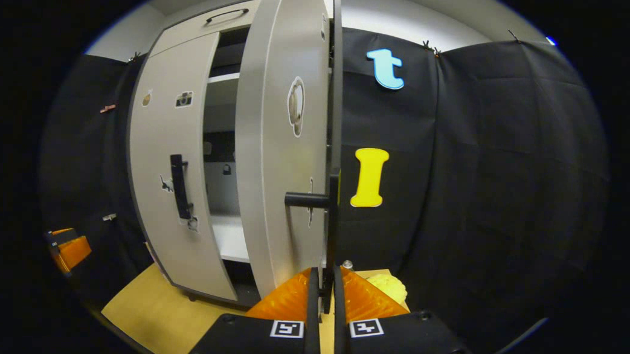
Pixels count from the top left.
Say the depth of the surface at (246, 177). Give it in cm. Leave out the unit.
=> 9.3
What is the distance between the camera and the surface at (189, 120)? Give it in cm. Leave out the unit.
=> 31.6
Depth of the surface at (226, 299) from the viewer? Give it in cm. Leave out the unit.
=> 45.3
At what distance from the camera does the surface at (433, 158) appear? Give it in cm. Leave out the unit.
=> 94.7
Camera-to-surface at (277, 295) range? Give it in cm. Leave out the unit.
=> 9.1
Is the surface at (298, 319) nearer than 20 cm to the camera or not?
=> Yes
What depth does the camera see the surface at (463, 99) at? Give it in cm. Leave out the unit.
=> 72.5
